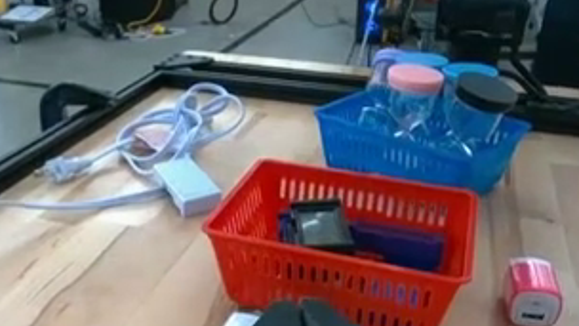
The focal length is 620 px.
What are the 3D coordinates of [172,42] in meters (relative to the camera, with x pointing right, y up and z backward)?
(-0.830, 0.836, -4.366)

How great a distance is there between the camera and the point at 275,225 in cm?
45.3

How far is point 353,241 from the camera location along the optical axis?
0.41 meters

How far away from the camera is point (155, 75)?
2.530 feet

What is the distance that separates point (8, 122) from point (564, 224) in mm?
3004

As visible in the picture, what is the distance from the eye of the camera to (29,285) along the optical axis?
39.4 centimetres

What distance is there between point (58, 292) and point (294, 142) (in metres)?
0.31

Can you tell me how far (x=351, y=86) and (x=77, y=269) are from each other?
45.3 cm

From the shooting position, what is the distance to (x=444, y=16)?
0.66 m

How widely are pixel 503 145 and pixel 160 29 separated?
14.395 ft

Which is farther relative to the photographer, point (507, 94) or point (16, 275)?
point (507, 94)

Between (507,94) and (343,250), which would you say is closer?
(343,250)

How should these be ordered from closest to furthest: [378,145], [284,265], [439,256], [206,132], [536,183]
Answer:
[284,265]
[439,256]
[378,145]
[536,183]
[206,132]

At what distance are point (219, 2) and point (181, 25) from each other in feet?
2.06

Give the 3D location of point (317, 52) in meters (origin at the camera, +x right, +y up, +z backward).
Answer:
(0.157, 0.657, -3.807)

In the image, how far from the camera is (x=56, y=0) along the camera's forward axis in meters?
4.65

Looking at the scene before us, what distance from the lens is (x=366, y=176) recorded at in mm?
435

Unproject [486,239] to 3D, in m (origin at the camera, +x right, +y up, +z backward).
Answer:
(0.149, -0.059, -0.477)

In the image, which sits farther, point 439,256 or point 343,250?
point 439,256

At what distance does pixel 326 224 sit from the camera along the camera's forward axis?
15.47 inches

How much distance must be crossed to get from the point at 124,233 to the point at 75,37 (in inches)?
171.96

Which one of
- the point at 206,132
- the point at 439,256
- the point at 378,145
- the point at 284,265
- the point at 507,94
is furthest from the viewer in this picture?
the point at 206,132

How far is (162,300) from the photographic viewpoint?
0.39 metres
